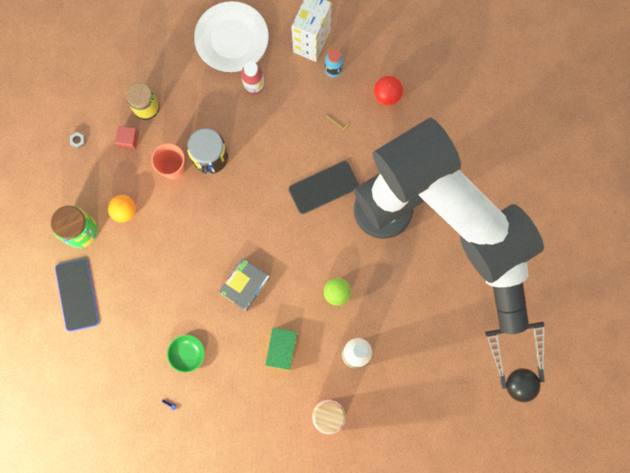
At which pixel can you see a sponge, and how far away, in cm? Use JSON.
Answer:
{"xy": [281, 348], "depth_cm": 204.3}

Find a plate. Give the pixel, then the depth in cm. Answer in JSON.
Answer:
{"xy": [231, 36], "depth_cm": 219.9}

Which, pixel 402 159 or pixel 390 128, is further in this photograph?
pixel 390 128

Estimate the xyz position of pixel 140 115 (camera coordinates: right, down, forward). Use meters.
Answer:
(-0.408, -0.283, 2.129)

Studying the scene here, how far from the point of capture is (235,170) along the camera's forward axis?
7.049 feet

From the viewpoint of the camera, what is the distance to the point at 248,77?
208.6cm

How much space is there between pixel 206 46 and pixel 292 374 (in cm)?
80.9

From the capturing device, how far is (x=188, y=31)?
2.205 metres

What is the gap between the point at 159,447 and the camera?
2.044m

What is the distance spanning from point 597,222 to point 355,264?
1.887 ft

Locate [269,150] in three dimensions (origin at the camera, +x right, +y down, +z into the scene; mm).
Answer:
(-107, -203, 2157)

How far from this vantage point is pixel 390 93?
83.35 inches

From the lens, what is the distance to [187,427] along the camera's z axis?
2051mm

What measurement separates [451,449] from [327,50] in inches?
38.63

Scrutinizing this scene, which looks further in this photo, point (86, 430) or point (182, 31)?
point (182, 31)

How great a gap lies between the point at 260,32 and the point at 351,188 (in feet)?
1.447

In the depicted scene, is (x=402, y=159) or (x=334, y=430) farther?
(x=334, y=430)

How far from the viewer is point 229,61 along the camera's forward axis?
218.4 centimetres

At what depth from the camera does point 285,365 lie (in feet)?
6.683
